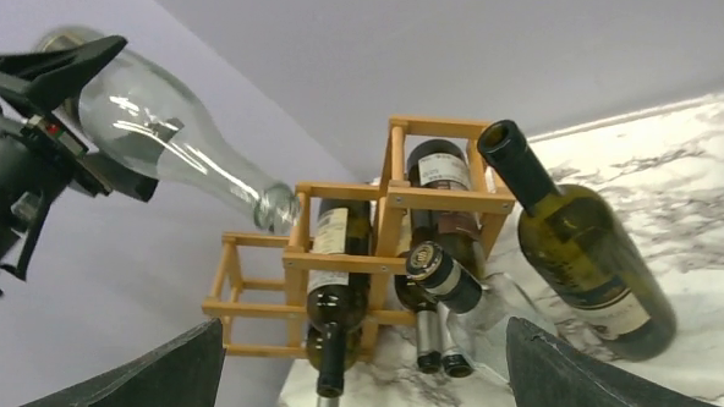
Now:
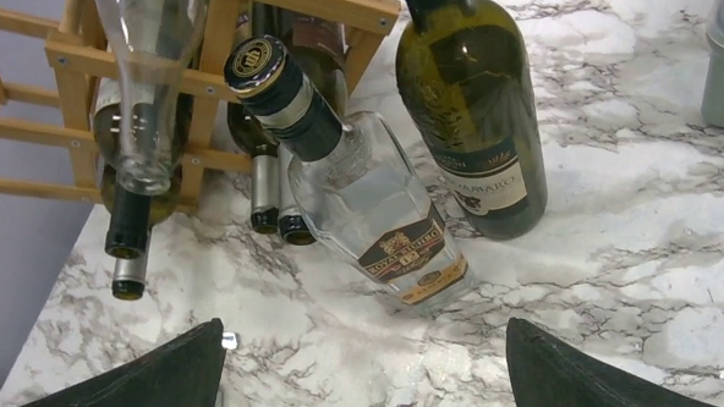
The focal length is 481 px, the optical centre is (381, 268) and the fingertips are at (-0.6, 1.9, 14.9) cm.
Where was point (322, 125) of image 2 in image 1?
[468, 288]
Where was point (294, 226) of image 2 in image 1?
[454, 363]
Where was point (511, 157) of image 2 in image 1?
[623, 289]
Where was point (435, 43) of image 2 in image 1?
[543, 220]
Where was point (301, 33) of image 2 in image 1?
[444, 224]
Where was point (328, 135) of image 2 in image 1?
[472, 294]
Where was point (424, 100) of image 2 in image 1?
[542, 259]
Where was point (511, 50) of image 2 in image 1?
[602, 212]
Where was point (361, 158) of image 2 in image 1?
[499, 306]
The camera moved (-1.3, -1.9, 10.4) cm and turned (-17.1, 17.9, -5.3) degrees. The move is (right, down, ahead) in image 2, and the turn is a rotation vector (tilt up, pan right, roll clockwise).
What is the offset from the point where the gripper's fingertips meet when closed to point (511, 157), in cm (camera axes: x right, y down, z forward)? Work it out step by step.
Match in image 1: (623, 289)
Lens distortion: small
Without the rotation = (623, 289) rotated by (17.1, -17.9, 5.3) degrees = (462, 161)
Parallax in x = 462 - 511 = -49 px
Pixels from centre = 462 - 381 = 81 px
Depth = (focal length * move right - pixels from centre * move ahead) / parallax = (481 * (-1.3) - 81 * 10.4) / (-49) = (-625.3 - 842.4) / (-49) = -1467.7 / (-49) = 30.0 cm
Right of the camera = (x - centre x) * depth / focal length = (511 - 381) * 30.0 / 481 = 8.1 cm
Down from the camera = (y - centre y) * depth / focal length = (157 - 268) * 30.0 / 481 = -6.9 cm
From the fingertips = (right, down, depth) - fingertips = (8.1, -6.9, 30.0) - (-0.6, 1.9, 14.9) = (8.7, -8.8, 15.1) cm
If I closed now, would that point be between the fingertips? no
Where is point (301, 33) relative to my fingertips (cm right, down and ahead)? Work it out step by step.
Match in image 1: (444, 224)
Lens distortion: small
Without the rotation = (444, 224) rotated by (17.1, -17.9, 5.3) degrees = (302, 68)
Parallax in y = 68 - 33 = 35 px
Pixels from centre = 68 - 268 = -200 px
Depth = (focal length * move down - pixels from centre * move ahead) / parallax = (481 * (-1.9) - (-200) * 10.4) / 35 = (-913.9 - (-2080)) / 35 = 1166.1 / 35 = 33.3 cm
Right of the camera ~ -5.6 cm
Down from the camera ~ -16.5 cm
From the fingertips = (right, down, depth) - fingertips = (-5.6, -16.5, 33.3) - (-0.6, 1.9, 14.9) = (-5.0, -18.4, 18.4) cm
If I closed now, would that point be between the fingertips? no
